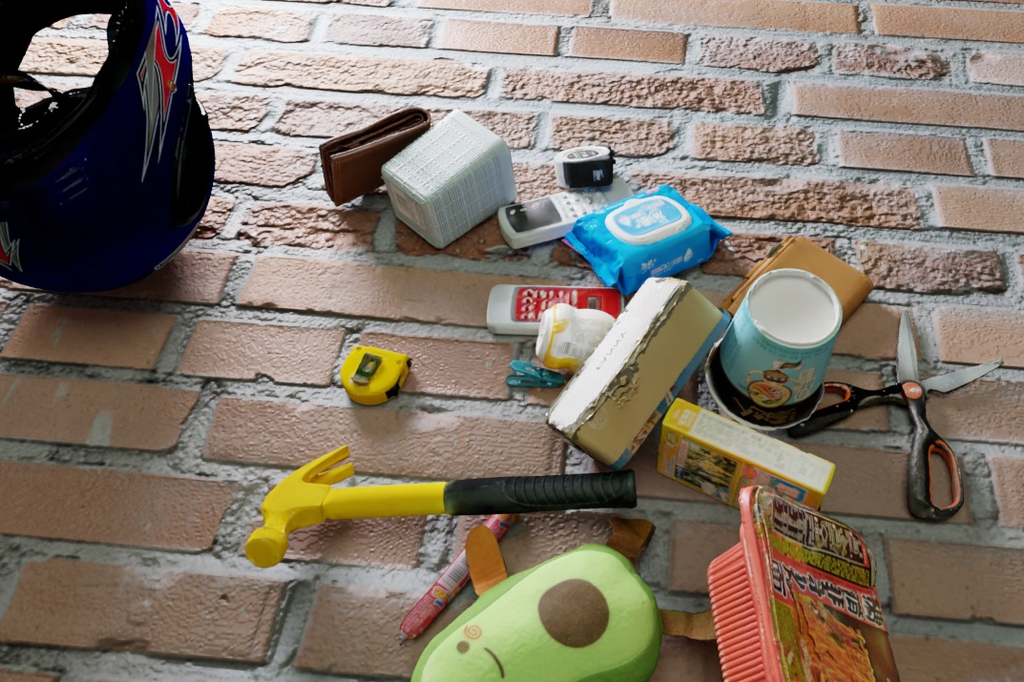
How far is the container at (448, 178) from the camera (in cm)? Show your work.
Edges: (399, 219), (503, 140)
Real size ≈ 13.9 cm
Size in the image = √((503 − 399)² + (219 − 140)²) = 131 px
Focal length ≈ 880 px
Depth = focal length × real size ÷ size in the image = 880 × 13.9 ÷ 131 = 93.4 cm
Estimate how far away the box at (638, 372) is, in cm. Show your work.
Edges: (695, 288), (579, 448)
Real size ≈ 17.1 cm
Size in the image = √((695 − 579)² + (448 − 288)²) = 198 px
Depth = focal length × real size ÷ size in the image = 880 × 17.1 ÷ 198 = 76.0 cm
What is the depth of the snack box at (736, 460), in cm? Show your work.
Edges: (660, 433), (822, 501)
Real size ≈ 14.6 cm
Size in the image = √((822 − 660)² + (501 − 433)²) = 176 px
Depth = focal length × real size ÷ size in the image = 880 × 14.6 ÷ 176 = 73.0 cm
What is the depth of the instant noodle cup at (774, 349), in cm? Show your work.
Edges: (816, 274), (740, 423)
Real size ≈ 14.4 cm
Size in the image = √((816 − 740)² + (423 − 274)²) = 167 px
Depth = focal length × real size ÷ size in the image = 880 × 14.4 ÷ 167 = 75.9 cm
